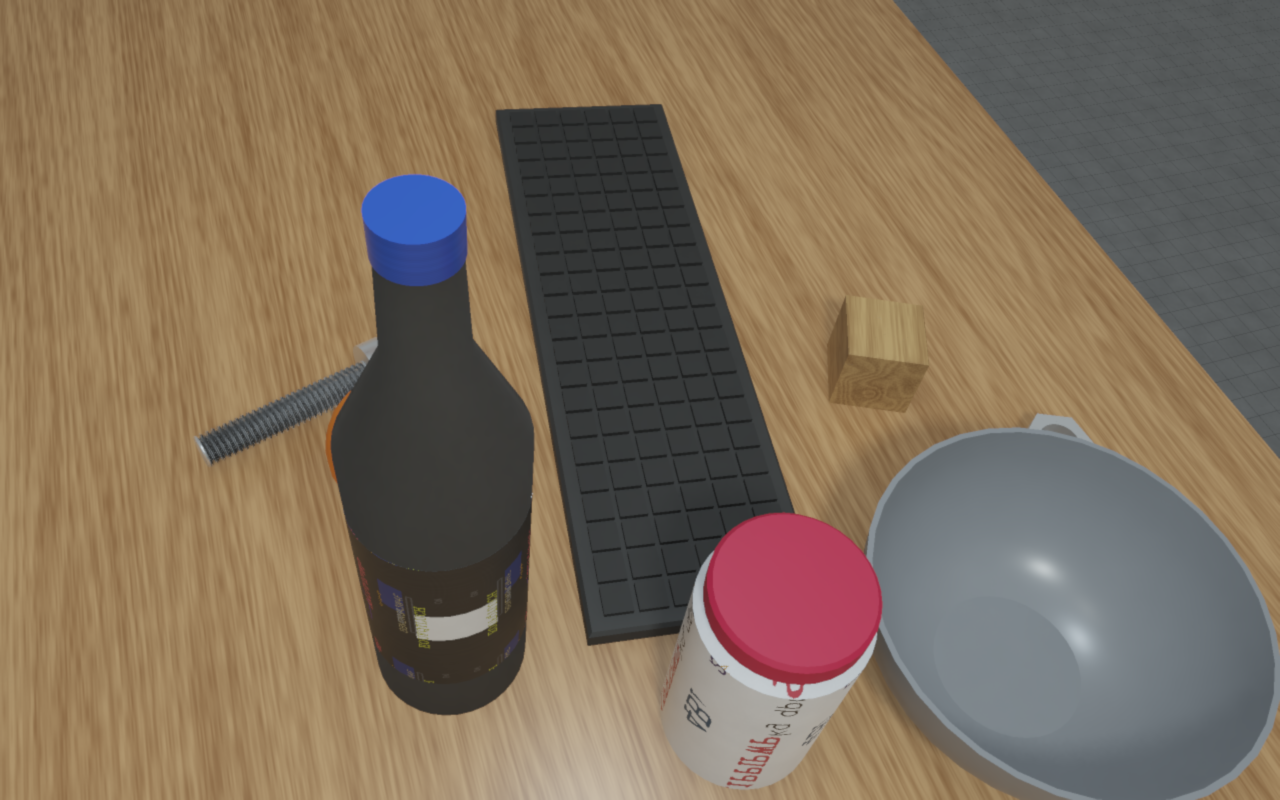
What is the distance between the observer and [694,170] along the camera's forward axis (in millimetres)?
793

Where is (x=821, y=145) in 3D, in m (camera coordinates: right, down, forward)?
(0.144, -0.201, 0.828)

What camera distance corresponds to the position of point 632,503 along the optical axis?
58.7 cm

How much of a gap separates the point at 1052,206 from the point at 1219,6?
2028 mm

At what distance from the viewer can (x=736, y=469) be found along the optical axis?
61.2 cm

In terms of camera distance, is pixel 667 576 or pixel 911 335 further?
pixel 911 335

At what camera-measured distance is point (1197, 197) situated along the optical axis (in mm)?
1959

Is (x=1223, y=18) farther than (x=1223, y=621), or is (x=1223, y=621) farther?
(x=1223, y=18)

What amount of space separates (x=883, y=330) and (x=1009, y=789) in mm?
282

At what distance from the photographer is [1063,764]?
52.7 cm

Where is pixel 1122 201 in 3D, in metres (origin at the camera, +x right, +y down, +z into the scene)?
(0.890, -0.366, 1.928)

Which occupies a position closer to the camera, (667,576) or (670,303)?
(667,576)

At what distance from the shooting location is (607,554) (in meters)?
0.565

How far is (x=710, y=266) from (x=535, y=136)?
0.567ft

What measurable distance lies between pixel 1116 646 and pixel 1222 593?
0.063 metres

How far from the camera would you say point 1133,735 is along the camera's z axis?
53.2 centimetres

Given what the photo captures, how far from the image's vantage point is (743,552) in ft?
1.418
